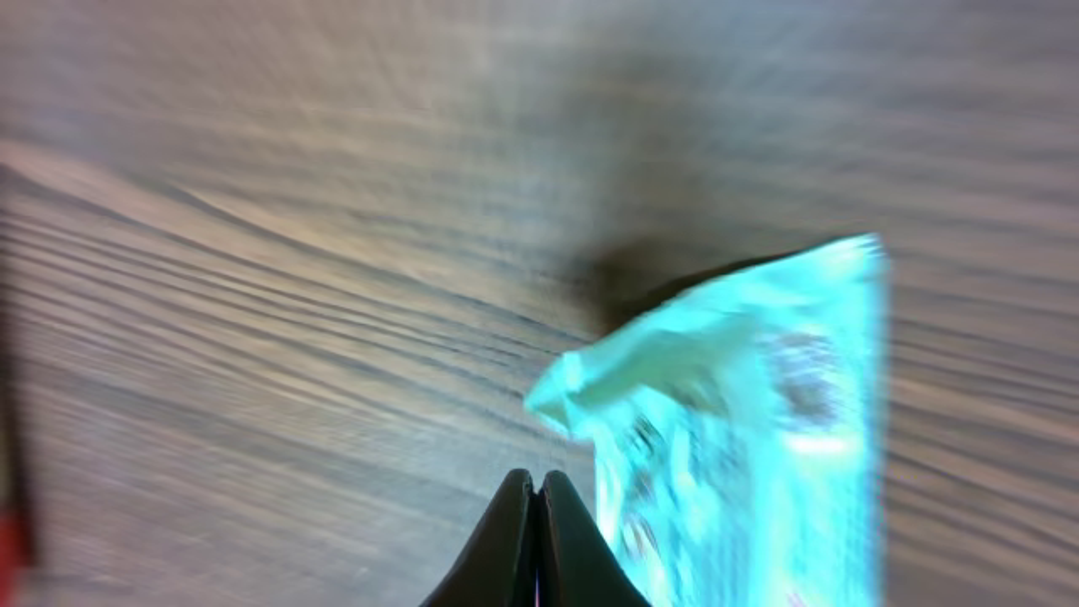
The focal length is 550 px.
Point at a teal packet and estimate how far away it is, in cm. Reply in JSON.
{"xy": [720, 402], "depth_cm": 13.8}
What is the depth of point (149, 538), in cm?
19.8
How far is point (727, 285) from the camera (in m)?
0.14
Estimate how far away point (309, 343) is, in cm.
16.2
